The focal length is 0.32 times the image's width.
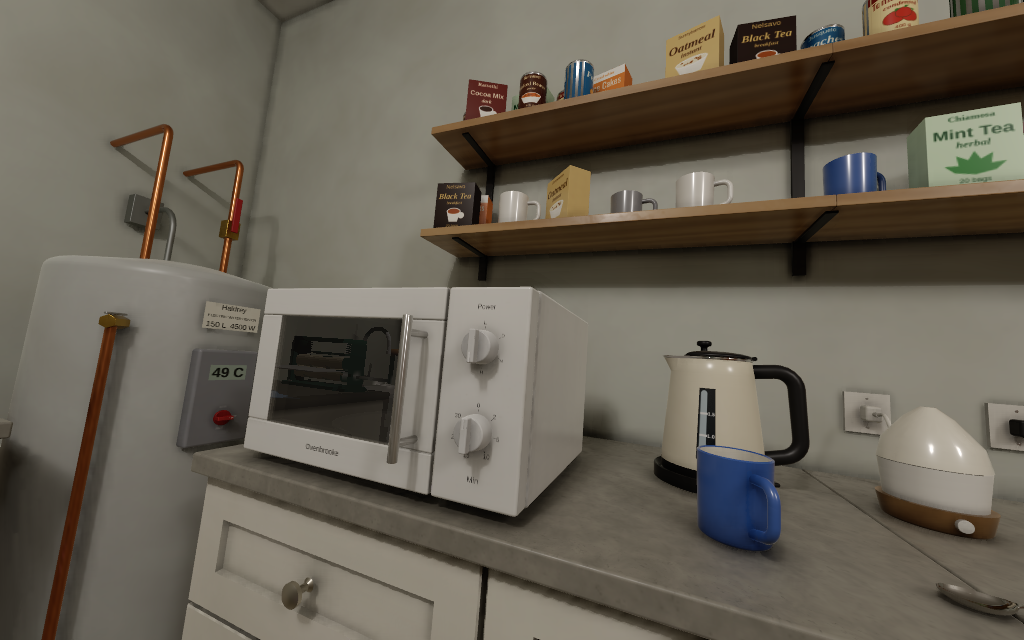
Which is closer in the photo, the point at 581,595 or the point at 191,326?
the point at 581,595

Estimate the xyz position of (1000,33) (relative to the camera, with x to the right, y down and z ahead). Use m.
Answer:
(0.834, -0.489, 0.614)

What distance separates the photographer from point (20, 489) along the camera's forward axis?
2.610 ft

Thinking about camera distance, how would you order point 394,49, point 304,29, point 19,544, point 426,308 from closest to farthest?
1. point 426,308
2. point 19,544
3. point 394,49
4. point 304,29

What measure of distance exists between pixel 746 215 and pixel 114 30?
200.9cm

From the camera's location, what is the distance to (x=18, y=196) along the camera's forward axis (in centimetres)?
103.4

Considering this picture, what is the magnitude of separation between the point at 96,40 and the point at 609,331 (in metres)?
1.87

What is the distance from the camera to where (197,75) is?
141.9 cm

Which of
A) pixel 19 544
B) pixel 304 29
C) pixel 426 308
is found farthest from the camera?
pixel 304 29

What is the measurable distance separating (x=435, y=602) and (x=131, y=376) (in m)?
0.96

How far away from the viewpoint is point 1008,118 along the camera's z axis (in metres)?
0.58

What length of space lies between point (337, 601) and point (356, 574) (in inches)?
1.86

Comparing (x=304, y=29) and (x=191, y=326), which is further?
(x=304, y=29)

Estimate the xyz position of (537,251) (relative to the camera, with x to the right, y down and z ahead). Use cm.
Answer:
(7.3, -19.7, 103.7)

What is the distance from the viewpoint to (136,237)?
1.27 metres

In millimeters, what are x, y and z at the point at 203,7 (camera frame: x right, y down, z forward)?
(-1228, -1244, 1431)

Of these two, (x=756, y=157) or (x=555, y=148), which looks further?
(x=555, y=148)

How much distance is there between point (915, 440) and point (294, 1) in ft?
8.12

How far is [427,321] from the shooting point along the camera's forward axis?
461 mm

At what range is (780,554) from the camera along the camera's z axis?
1.247 ft

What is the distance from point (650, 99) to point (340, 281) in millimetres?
1154

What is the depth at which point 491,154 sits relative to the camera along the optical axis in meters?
1.09

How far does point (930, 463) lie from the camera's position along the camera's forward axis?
0.48m
